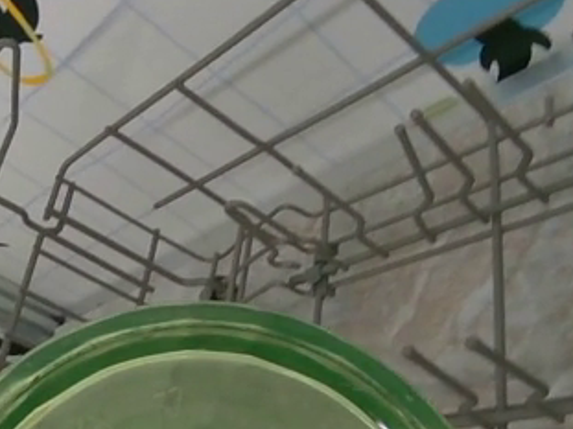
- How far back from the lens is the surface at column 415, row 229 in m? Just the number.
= 0.448
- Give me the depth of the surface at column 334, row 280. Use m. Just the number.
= 0.464
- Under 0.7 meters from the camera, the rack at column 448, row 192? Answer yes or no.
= Yes.
